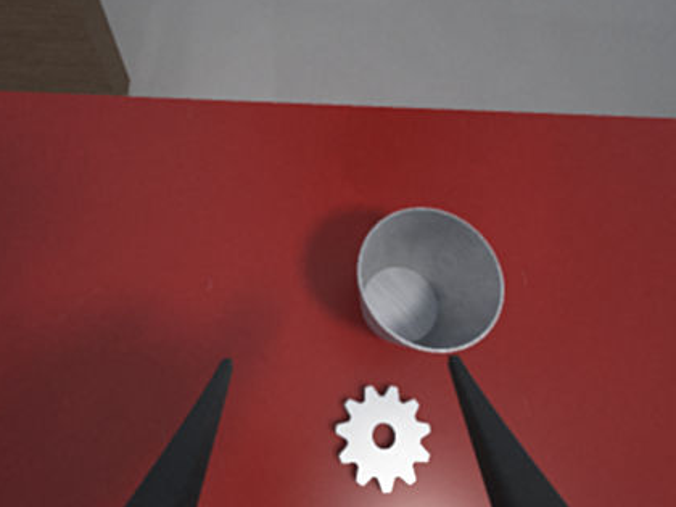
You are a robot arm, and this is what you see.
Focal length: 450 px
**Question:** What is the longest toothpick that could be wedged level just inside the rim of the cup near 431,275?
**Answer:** approximately 76 mm

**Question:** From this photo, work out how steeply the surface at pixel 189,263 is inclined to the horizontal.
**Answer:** approximately 0 deg

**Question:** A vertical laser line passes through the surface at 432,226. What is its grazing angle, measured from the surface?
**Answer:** approximately 12 deg

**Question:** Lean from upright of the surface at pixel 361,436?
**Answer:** approximately 90 deg

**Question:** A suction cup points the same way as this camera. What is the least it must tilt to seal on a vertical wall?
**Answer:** approximately 67 deg

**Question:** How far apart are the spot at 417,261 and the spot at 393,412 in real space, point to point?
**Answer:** approximately 92 mm

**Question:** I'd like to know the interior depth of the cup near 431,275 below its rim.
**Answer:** approximately 59 mm

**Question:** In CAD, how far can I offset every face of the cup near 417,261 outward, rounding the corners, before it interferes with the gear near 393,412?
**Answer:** approximately 24 mm

